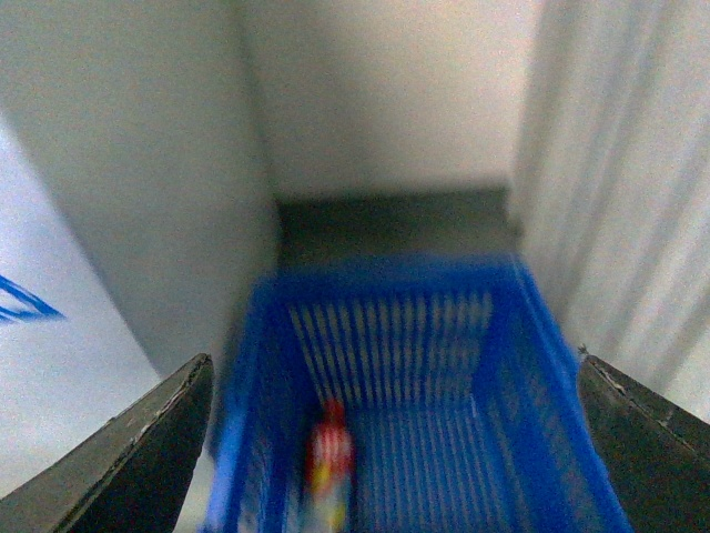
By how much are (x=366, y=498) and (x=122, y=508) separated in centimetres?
57.8

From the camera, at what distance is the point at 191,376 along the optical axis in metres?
0.089

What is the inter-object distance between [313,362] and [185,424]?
0.522 metres

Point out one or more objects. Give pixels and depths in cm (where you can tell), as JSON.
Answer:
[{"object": "blue mesh basket", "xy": [544, 368]}, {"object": "white curtain", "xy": [621, 167]}, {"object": "drink", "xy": [330, 460], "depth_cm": 57.8}]

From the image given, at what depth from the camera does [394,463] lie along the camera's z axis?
0.610 m

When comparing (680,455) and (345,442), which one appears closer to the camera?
(680,455)

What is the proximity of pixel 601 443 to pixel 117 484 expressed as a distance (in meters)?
0.090

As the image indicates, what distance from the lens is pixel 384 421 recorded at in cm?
65.2

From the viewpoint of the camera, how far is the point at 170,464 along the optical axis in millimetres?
81

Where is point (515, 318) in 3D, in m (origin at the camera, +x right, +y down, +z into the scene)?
(0.187, 0.054, 0.516)

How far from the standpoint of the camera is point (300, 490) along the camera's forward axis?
1.796 ft

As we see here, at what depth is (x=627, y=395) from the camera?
0.274 feet

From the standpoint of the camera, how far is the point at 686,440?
0.072 m

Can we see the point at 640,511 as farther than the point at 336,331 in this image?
No

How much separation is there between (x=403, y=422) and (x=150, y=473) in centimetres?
61.5

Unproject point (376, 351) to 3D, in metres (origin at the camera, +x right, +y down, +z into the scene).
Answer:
(0.029, 0.108, 0.599)

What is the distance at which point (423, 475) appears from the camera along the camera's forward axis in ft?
1.961

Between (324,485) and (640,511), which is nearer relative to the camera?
(640,511)
